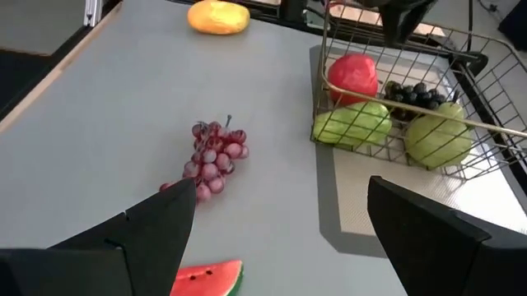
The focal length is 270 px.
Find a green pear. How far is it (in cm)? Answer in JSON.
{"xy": [365, 113], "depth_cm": 29.9}
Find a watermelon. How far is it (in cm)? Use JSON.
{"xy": [212, 279], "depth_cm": 24.4}
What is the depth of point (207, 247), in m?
0.28
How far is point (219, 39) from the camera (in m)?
0.51
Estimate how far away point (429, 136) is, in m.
0.35
